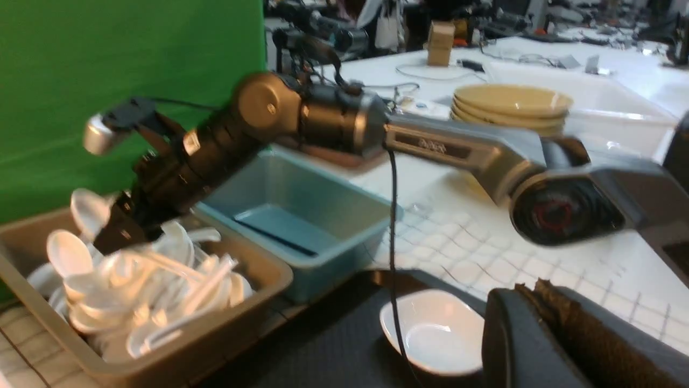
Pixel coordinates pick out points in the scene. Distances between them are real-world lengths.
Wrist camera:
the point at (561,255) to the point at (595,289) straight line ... 0.10 m
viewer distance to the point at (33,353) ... 0.56 m
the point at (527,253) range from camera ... 0.81 m
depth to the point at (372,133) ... 0.43 m
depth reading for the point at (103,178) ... 0.67 m
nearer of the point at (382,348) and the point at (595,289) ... the point at (382,348)
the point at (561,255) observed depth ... 0.80 m
